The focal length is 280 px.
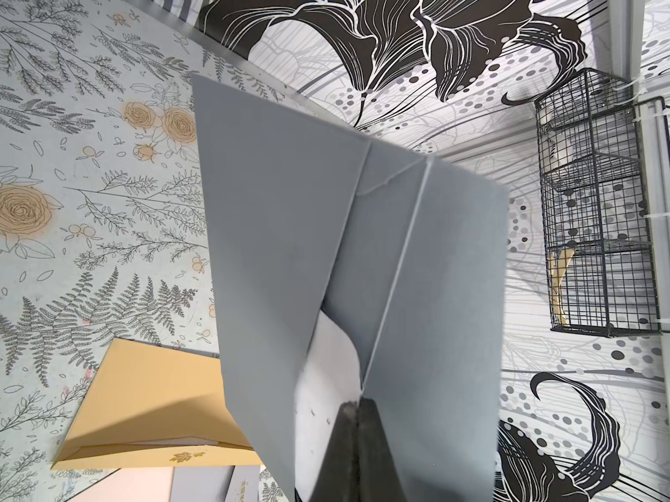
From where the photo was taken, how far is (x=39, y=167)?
281 millimetres

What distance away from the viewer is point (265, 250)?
0.401ft

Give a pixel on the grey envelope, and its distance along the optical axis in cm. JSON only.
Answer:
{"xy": [295, 226], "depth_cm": 10.4}

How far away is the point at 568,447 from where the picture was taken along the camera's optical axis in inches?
18.90

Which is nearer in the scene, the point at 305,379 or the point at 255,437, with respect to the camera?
the point at 305,379

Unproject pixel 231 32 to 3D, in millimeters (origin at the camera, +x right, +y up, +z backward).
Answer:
(-143, 287, -407)

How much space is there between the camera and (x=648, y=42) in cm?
37.0

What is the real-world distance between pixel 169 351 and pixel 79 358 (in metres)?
0.076

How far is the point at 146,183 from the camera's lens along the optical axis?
336mm

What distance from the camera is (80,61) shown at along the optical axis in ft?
1.003

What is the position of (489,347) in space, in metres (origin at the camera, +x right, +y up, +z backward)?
(0.040, -0.023, -0.070)

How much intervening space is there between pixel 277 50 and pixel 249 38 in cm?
4.0

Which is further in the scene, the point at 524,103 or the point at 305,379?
the point at 524,103

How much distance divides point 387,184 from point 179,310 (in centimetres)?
35.3

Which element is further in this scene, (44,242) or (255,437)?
(44,242)

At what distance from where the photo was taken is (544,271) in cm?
53.9

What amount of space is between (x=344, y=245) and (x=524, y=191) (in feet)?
2.115

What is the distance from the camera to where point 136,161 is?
0.332 m
